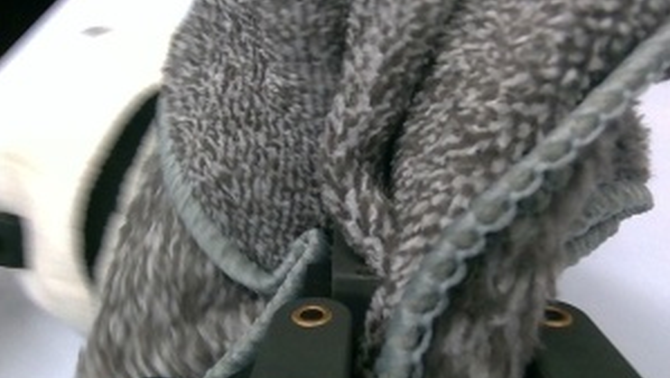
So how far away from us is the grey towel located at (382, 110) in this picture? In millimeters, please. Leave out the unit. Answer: 76
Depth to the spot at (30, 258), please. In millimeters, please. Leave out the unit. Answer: 212
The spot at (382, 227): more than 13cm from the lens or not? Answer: no
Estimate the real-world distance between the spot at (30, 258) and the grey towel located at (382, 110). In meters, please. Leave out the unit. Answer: 0.197
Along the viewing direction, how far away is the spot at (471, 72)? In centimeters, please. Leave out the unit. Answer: 6.8
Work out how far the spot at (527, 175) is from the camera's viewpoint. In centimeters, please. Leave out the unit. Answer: 6.1
